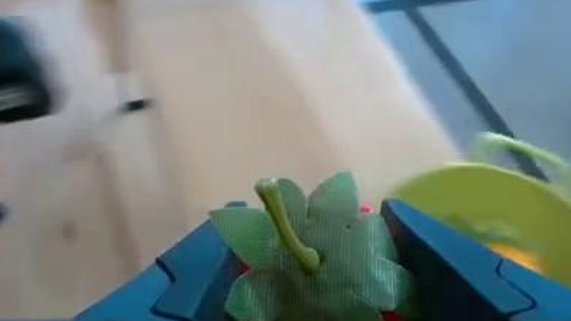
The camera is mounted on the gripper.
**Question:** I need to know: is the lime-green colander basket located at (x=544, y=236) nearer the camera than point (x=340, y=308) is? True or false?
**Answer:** False

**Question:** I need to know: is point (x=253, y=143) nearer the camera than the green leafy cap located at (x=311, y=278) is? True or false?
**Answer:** False

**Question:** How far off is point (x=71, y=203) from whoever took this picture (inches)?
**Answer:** 16.1 inches

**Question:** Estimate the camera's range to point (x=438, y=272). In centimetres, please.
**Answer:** 8.0 centimetres

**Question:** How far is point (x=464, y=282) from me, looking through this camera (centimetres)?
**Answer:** 7.1 centimetres

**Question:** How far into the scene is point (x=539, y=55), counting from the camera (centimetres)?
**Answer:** 213.6 centimetres

